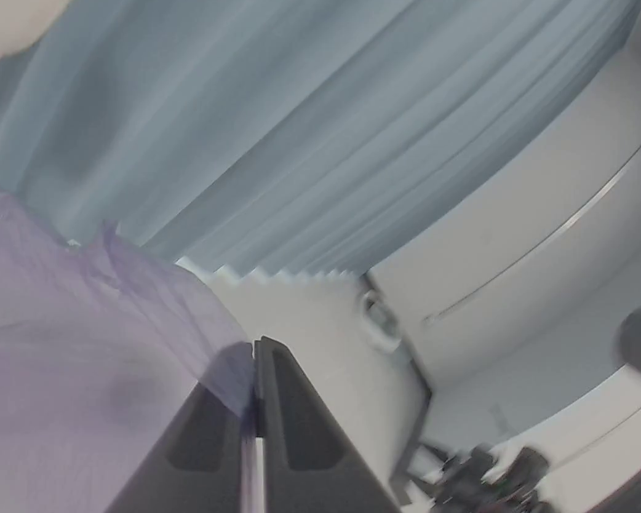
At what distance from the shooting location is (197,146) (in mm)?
524

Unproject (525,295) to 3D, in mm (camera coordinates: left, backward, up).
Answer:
(-1360, -2051, -304)

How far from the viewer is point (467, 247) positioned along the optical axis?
7.326 ft

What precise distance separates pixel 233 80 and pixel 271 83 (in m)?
0.065

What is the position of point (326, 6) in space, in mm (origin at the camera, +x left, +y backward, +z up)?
(-27, -406, 381)

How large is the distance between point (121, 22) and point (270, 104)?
27.4 cm

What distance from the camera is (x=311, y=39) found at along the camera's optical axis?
436 millimetres

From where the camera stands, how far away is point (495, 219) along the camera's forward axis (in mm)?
2137

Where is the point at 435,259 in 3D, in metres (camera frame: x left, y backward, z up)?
(-0.821, -2.331, -0.038)

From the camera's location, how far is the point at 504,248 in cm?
212.0

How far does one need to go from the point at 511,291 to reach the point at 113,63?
2.422 metres

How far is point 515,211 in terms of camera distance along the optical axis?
6.787 feet

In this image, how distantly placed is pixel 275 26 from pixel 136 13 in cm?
22.6

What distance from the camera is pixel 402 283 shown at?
243.8cm

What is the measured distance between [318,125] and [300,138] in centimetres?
4.8

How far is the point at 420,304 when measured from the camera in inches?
94.22

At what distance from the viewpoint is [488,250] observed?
2.173 m
